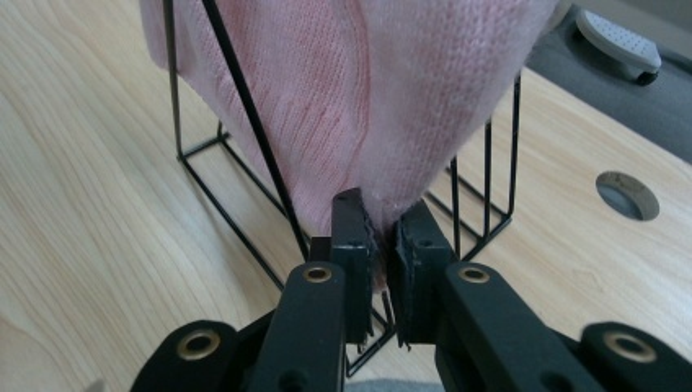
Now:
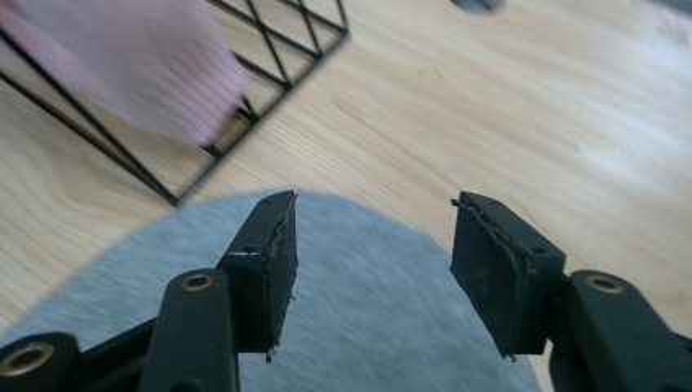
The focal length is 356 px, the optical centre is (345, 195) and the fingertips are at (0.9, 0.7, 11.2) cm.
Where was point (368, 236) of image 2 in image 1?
out of view
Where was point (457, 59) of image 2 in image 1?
[612, 267]
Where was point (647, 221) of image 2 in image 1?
out of view
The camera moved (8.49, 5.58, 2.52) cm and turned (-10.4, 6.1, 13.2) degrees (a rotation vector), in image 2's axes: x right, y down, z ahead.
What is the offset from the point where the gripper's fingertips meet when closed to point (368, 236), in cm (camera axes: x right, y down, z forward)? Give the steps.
Same point in image 1: out of view, so can't triangulate
Estimated depth ≈ 17.4 cm
Right of the camera = (x − centre x) × depth ÷ focal length = (368 − 345) × 17.4 ÷ 356 = 1.1 cm
Down from the camera = (y − centre y) × depth ÷ focal length = (236 − 195) × 17.4 ÷ 356 = 2.0 cm
From the fingertips = (right, down, depth) − fingertips = (1.1, 2.0, 17.4) − (0.9, 0.7, 11.2) = (0.2, 1.3, 6.2) cm
Between the fingers? no
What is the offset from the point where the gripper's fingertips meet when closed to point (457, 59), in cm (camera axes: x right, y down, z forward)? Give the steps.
Same point in image 1: (612, 267)
Lens distortion: small
Corrected for the turn = (612, 267) rotated by (10.4, -6.1, -13.2) degrees = (558, 146)
Parallax in x = 558 − 457 = 101 px
Pixels from centre = 558 − 345 = 213 px
Depth = (focal length × move right − pixels from centre × move ahead) ÷ parallax = (356 × 8.49 − 213 × 2.52) ÷ 101 = (3022.44 − 536.76) ÷ 101 = 2485.68 ÷ 101 = 24.6 cm
Right of the camera = (x − centre x) × depth ÷ focal length = (457 − 345) × 24.6 ÷ 356 = 7.7 cm
Down from the camera = (y − centre y) × depth ÷ focal length = (59 − 195) × 24.6 ÷ 356 = -9.4 cm
From the fingertips = (right, down, depth) − fingertips = (7.7, -9.4, 24.6) − (0.9, 0.7, 11.2) = (6.8, -10.1, 13.4) cm
Between the fingers? no
